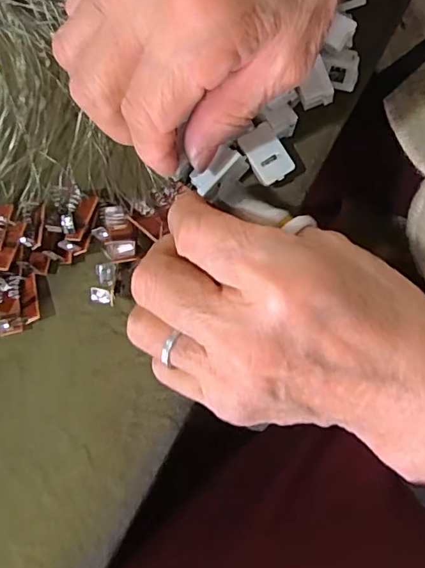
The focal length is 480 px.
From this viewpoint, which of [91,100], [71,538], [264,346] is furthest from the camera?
[71,538]

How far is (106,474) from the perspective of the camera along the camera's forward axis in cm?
21.8

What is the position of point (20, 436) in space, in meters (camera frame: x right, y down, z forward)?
(-0.084, 0.067, 0.223)

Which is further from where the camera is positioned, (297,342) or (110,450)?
(110,450)

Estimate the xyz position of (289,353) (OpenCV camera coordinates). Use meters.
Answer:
(0.024, 0.021, 0.151)

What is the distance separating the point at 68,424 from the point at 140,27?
0.545 ft

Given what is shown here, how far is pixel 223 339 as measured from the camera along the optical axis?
15.3 centimetres

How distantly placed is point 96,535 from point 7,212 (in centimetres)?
14.3

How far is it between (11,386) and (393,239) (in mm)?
311

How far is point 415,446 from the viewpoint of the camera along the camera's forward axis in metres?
0.174

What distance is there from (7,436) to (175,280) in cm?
11.7

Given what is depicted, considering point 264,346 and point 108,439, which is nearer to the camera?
point 264,346

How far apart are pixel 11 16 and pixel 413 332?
0.237 metres

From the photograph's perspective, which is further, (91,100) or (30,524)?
(30,524)

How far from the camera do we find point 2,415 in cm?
22.4

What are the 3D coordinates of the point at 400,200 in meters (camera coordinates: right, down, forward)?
(0.164, -0.073, 0.407)

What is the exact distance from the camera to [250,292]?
149 mm

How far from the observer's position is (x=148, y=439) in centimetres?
21.9

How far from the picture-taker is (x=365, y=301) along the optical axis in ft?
0.502

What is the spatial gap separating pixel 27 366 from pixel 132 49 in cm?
14.6

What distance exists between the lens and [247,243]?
151mm

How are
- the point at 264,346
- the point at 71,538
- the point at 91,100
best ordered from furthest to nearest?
the point at 71,538 > the point at 91,100 > the point at 264,346

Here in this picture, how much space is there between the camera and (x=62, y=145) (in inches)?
9.57
